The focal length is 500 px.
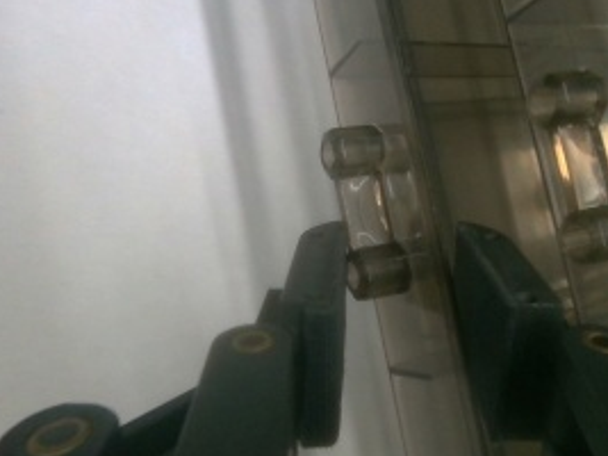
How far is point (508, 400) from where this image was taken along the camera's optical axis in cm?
7.1

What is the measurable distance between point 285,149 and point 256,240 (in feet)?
0.10

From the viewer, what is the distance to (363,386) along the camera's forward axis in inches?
6.25

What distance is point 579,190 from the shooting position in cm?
8.6

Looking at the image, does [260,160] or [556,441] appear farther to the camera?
[260,160]

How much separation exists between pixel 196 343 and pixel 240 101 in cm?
7.5

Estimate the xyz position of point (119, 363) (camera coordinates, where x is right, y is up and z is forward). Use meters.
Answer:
(-0.050, -0.037, 0.140)

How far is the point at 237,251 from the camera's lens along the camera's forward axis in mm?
154

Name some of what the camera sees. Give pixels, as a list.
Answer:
- clear drawer handle [365,194]

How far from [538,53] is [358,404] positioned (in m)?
0.12

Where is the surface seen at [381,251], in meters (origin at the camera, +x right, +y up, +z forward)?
(0.015, -0.004, 0.092)

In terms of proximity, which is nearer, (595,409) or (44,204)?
(595,409)

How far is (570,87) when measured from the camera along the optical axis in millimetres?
83

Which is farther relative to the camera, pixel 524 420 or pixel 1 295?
pixel 1 295

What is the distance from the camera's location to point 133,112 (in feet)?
0.49

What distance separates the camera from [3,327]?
13.4cm

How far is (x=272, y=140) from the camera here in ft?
0.53

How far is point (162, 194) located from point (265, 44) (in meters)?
0.06
